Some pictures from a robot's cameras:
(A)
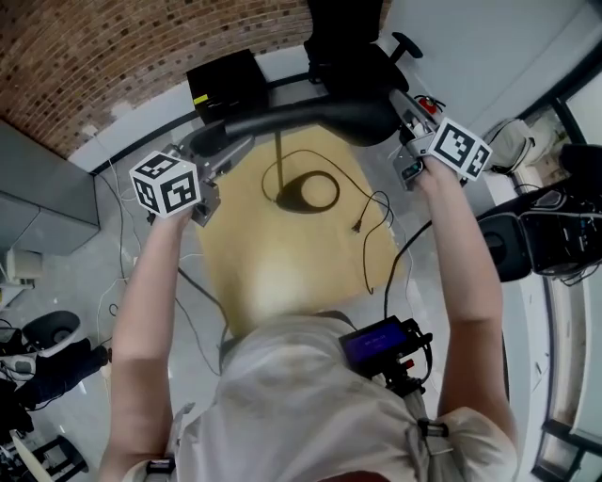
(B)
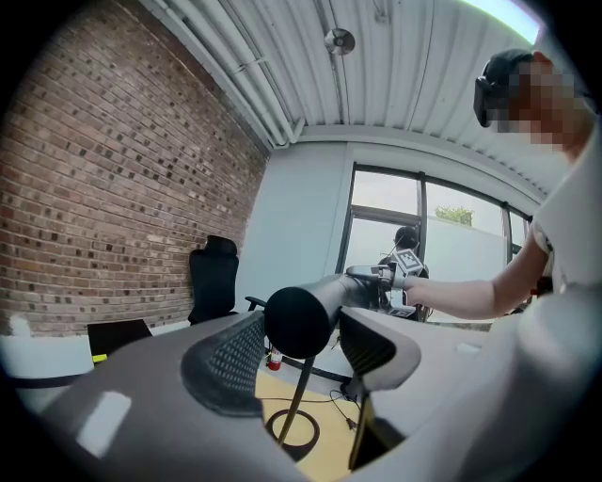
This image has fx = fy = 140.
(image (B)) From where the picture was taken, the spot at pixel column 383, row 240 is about 1.55 m away.
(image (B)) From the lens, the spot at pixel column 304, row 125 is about 1.67 m away.
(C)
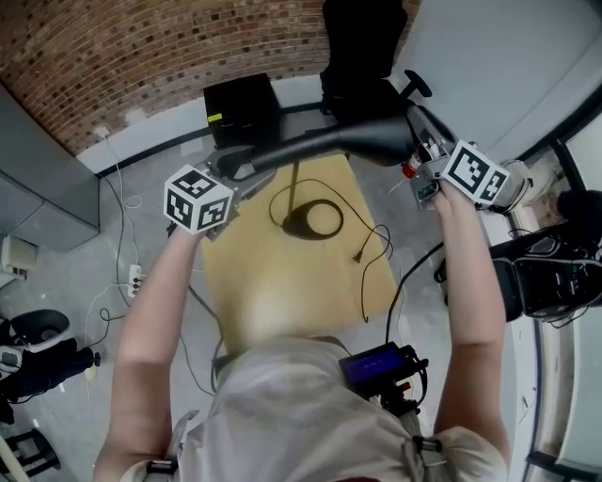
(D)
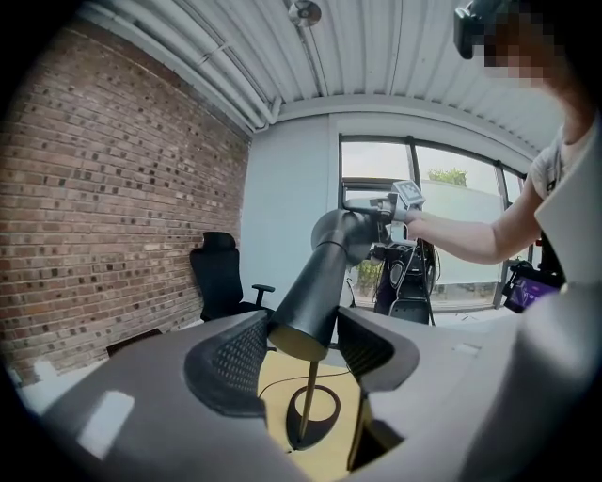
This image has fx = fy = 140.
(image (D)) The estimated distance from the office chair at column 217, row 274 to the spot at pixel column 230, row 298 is 0.26 m.
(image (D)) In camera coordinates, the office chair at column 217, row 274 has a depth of 1.10 m.
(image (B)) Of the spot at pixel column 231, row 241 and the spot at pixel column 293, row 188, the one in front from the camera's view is the spot at pixel column 231, row 241.
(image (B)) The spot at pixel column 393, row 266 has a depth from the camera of 0.31 m.
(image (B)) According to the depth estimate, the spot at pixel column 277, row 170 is 1.81 m from the camera.
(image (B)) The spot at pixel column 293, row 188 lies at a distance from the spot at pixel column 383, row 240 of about 1.26 m.
